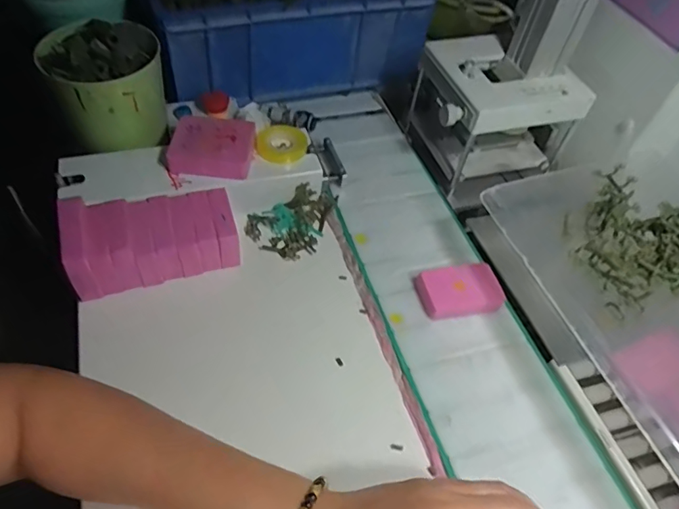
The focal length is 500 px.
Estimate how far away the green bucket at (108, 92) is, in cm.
50.0
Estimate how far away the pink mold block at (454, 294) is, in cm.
45.2
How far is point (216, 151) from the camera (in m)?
0.479
